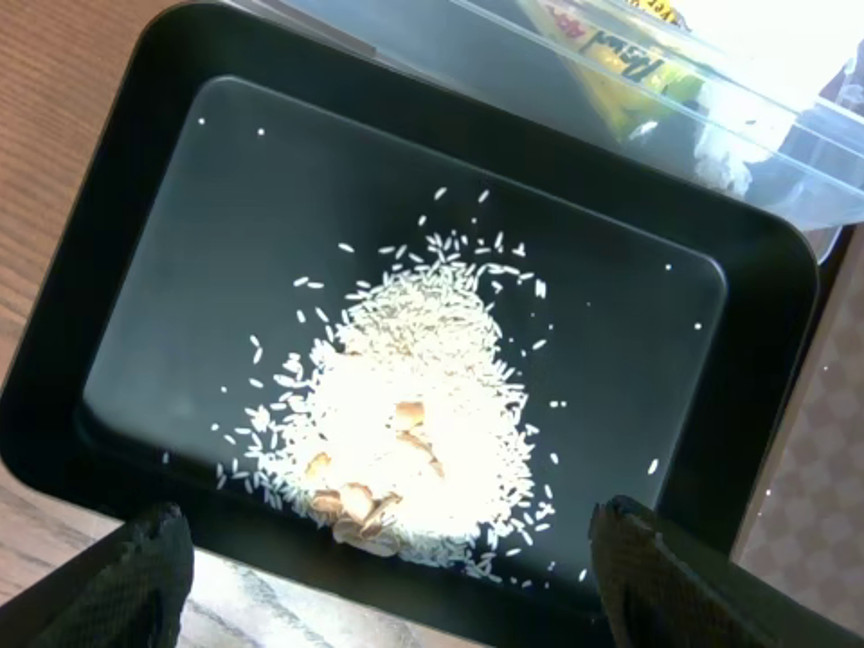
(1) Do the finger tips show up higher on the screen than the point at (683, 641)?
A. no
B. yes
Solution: B.
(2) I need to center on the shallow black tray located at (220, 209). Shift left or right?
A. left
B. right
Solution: A.
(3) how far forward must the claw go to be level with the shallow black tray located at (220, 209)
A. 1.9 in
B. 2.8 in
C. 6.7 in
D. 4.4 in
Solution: C.
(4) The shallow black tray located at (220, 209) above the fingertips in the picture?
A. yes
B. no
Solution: A.
